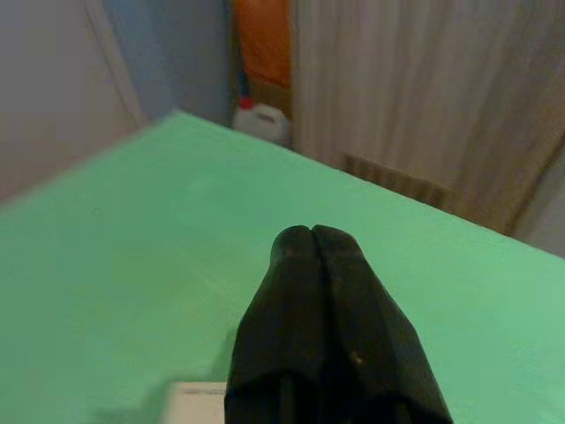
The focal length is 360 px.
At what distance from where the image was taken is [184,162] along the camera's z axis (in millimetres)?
378

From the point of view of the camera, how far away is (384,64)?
68.8 centimetres

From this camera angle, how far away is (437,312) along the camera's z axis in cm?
22.9

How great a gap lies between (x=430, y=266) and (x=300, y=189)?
0.13 m

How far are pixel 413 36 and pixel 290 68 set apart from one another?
1.199 feet

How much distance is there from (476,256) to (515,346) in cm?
6.6

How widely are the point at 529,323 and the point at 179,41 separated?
0.88 metres

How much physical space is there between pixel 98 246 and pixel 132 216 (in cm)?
3.9

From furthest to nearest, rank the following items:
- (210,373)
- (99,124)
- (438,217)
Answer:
(99,124) > (438,217) > (210,373)

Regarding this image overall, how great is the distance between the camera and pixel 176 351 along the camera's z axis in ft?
0.74

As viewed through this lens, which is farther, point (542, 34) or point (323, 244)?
point (542, 34)

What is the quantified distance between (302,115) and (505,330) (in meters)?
0.74

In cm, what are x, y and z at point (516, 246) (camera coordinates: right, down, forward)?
(17.0, 2.4, 26.0)

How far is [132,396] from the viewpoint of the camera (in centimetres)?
20.6

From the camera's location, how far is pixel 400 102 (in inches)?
28.29

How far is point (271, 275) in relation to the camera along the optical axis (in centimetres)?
7.4

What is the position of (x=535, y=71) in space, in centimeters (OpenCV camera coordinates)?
(39.3, -22.2, 55.4)

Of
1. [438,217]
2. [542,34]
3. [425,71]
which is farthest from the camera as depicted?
[425,71]

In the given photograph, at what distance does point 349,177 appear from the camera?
1.088 feet

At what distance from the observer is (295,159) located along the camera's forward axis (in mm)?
360

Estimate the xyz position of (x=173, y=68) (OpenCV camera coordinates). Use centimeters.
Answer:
(-26.6, -35.1, 86.1)

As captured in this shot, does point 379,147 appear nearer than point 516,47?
No

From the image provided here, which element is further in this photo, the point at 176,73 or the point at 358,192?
the point at 176,73
